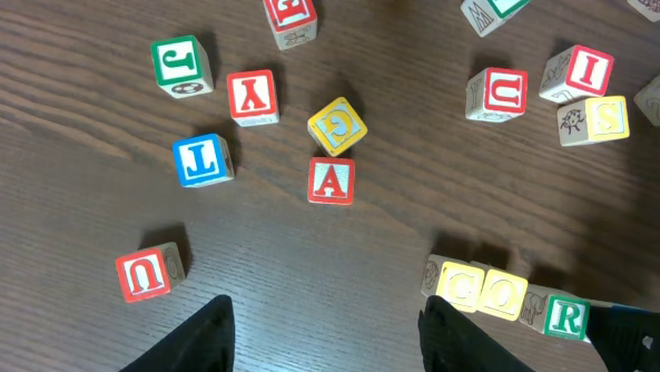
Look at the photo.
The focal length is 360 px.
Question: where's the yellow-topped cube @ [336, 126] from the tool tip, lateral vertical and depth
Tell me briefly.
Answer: 0.01 m to the right, 0.00 m up and 0.16 m forward from the fingertips.

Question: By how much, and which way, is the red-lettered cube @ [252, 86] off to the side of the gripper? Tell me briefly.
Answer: That's 0.05 m to the left.

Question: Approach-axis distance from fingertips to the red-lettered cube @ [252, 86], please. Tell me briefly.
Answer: Still 0.17 m.

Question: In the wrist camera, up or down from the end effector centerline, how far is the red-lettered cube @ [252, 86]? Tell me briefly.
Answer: Estimate: 0.03 m up.

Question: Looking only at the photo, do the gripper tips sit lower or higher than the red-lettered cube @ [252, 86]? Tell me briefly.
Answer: The gripper tips are lower in the photo.

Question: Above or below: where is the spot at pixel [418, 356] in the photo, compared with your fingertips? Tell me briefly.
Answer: In the photo, the spot at pixel [418, 356] is below the fingertips.

